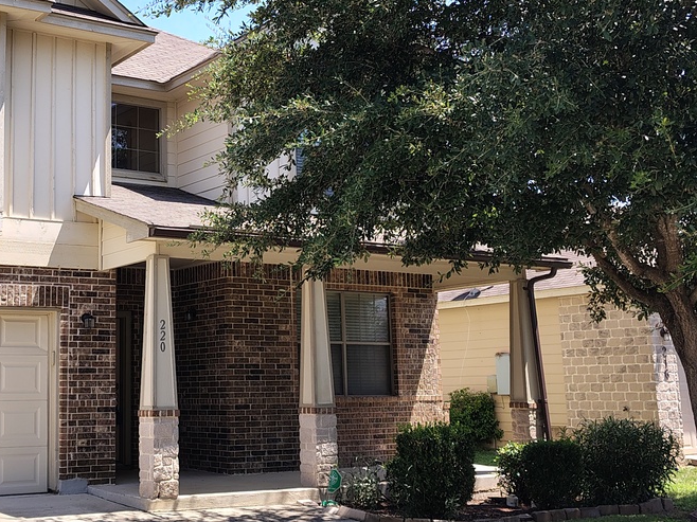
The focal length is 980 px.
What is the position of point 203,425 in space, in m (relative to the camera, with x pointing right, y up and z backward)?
(-2.15, -2.43, -14.49)

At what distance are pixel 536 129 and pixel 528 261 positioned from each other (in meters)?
2.00

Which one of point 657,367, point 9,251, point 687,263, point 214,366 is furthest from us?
point 657,367

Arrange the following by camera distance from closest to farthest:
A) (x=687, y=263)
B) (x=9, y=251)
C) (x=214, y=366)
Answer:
(x=687, y=263), (x=9, y=251), (x=214, y=366)

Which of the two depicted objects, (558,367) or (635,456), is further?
(558,367)

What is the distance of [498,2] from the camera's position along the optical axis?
26.8 feet

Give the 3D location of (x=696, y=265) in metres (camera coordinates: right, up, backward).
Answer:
(2.22, -0.02, -6.82)

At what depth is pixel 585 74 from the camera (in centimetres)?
701

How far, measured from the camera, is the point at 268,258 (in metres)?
12.9

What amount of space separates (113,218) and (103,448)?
3.05m

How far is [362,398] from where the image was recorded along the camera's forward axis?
15575 mm

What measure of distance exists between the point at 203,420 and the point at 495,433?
8.40m

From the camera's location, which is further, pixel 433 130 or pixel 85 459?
pixel 85 459

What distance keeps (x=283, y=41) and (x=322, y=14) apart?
0.58 metres

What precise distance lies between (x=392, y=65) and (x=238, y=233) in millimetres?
2372

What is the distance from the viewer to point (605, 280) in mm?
9970

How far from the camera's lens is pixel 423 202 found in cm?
843

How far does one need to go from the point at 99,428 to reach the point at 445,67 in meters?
6.71

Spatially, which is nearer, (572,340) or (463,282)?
(463,282)

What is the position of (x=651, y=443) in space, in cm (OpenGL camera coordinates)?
(370, -225, -1308)

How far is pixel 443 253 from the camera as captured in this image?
9.43 metres

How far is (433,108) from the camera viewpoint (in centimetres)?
703

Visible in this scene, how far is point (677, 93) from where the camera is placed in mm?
7204
